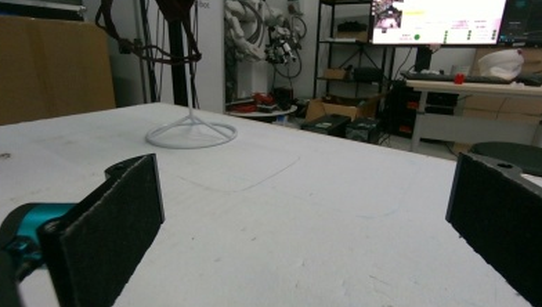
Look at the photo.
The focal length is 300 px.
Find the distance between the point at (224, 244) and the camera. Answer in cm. approximately 21.6 cm
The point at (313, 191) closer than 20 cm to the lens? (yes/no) no
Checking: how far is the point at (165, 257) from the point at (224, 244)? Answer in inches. approximately 1.6 in
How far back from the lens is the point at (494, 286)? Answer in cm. approximately 18.0 cm
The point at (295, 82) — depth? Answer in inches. approximately 139.5 in
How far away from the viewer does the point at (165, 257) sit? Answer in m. approximately 0.200 m
